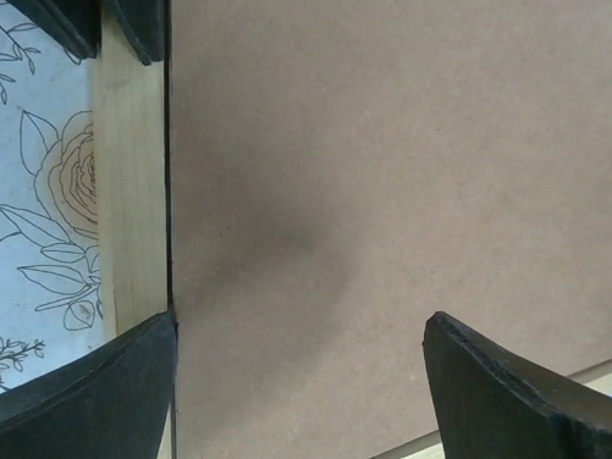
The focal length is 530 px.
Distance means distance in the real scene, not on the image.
(1) Quick check: how far is point (365, 230) from point (47, 412)?
Solution: The direct distance between point (365, 230) and point (47, 412) works out to 132 mm.
(2) Kindly provide the distance between point (398, 81) and point (120, 158).
Solution: Point (398, 81) and point (120, 158) are 98 mm apart.
(3) Point (398, 81) closer than 300 mm to the lens? True or false?
Solution: True.
